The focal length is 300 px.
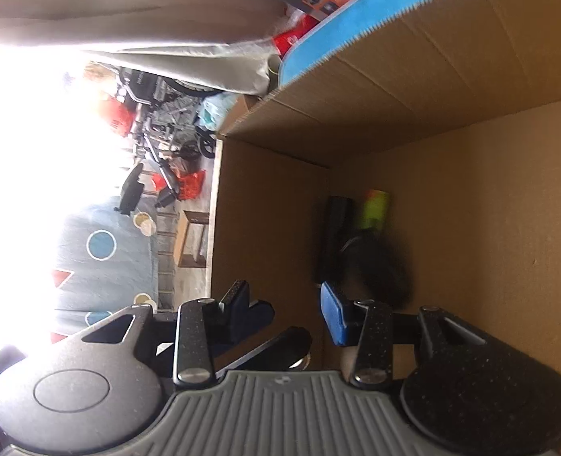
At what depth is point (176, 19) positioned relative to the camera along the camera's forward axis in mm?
863

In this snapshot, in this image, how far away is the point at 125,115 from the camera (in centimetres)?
155.0

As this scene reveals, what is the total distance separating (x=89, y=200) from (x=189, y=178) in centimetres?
80.4

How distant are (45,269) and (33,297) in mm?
234

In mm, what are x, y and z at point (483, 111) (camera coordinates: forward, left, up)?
(147, -128, 72)

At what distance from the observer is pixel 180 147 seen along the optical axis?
5.674 feet

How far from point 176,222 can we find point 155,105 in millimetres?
1057

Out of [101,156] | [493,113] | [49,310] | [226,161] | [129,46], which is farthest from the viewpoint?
[101,156]

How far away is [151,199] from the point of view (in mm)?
2166

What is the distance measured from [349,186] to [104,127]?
1930 mm

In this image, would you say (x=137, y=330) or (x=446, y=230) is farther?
(x=446, y=230)

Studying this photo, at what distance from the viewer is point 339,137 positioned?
0.214m

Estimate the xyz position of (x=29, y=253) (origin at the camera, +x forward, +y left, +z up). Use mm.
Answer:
(1563, 1769, -198)

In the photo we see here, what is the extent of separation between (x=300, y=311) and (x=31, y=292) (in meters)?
2.247

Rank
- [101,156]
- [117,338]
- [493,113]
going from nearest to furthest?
[117,338]
[493,113]
[101,156]

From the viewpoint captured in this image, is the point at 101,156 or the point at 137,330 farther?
the point at 101,156

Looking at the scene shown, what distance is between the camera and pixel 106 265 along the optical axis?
191.3 cm

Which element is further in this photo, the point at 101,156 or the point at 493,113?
the point at 101,156

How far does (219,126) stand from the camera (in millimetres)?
1481

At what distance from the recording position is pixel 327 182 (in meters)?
0.270

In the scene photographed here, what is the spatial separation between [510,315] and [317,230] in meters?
0.170

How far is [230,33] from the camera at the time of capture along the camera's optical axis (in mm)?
967

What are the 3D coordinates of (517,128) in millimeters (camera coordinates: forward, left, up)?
(139, -150, 62)
